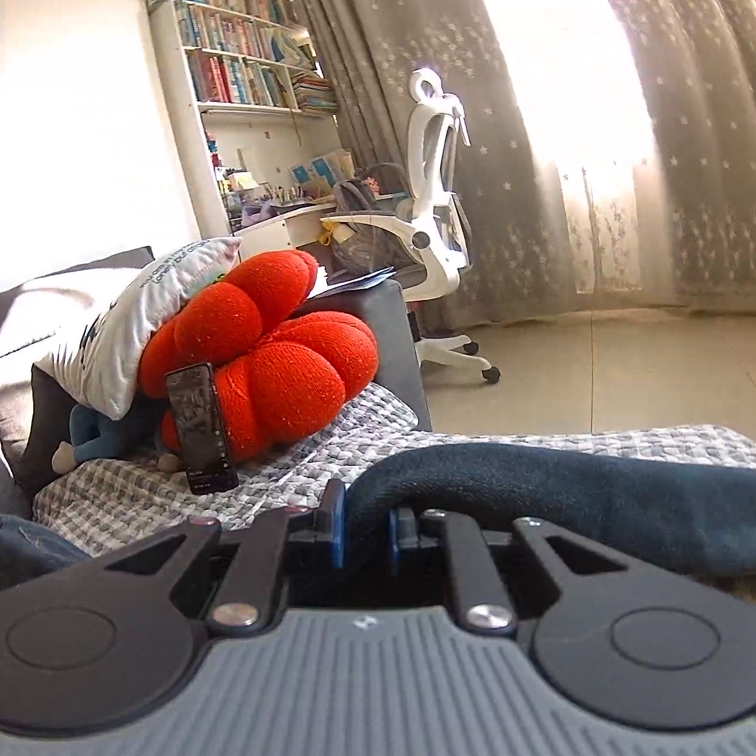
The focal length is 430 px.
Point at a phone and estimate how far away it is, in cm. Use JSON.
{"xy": [201, 427], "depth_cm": 51.5}
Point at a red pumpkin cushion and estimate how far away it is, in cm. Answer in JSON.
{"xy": [277, 372], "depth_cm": 54.4}
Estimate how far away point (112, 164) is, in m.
1.052
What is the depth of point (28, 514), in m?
0.629
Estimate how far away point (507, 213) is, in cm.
175.5
